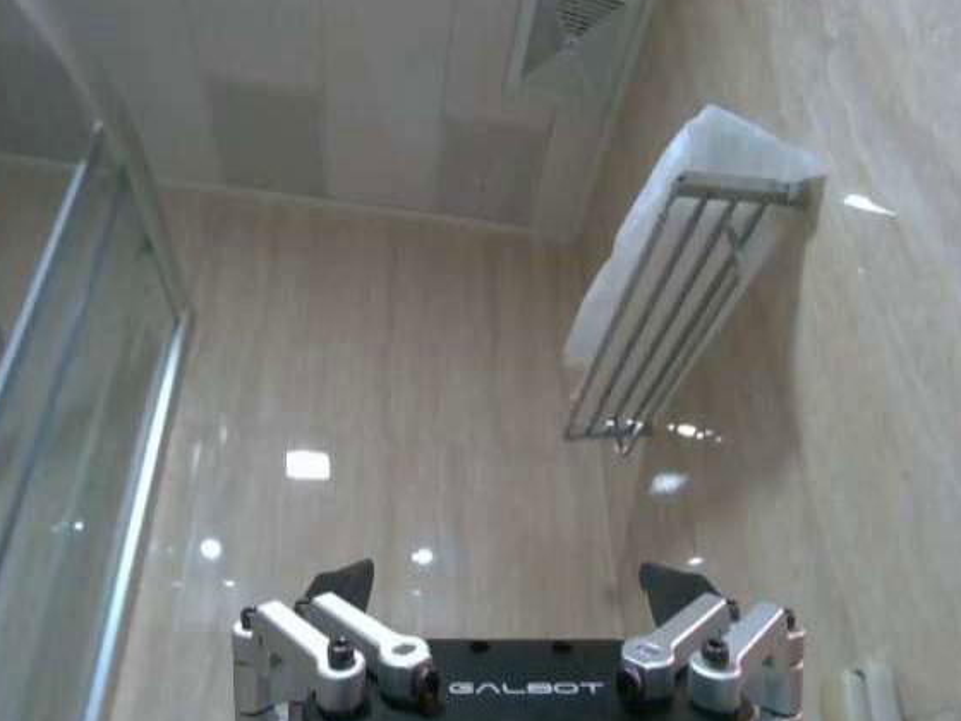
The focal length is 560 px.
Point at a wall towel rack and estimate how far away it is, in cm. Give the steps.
Location: (680, 299)
Opposite edges: (572, 440), (750, 177)
Size in the image = √((750 - 572)² + (440 - 177)²) = 318 px
Physical size ≈ 56.5 cm
Depth = focal length · physical size / size in the image = 560 · 56.5 / 318 = 99.5 cm
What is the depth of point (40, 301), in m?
0.872
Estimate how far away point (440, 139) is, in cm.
154.3
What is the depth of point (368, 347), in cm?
147.7
